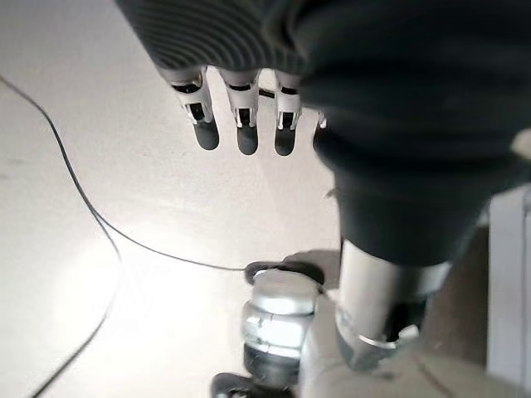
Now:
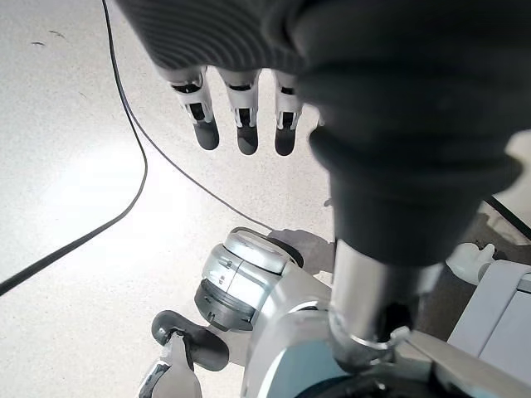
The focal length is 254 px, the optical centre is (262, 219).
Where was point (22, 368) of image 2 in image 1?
out of view
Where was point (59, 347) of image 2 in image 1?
out of view
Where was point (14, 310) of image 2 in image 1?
out of view
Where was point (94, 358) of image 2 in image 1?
out of view
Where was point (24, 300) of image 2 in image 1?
out of view
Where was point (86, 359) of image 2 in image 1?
out of view
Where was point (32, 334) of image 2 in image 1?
out of view
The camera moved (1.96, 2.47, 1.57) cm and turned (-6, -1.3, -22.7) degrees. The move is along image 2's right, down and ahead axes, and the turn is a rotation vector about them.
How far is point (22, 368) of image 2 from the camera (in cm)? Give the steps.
In image 1: out of view, so can't triangulate
Estimated depth ≈ 55.7 cm
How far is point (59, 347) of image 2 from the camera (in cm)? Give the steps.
In image 1: out of view, so can't triangulate
Estimated depth ≈ 56.4 cm
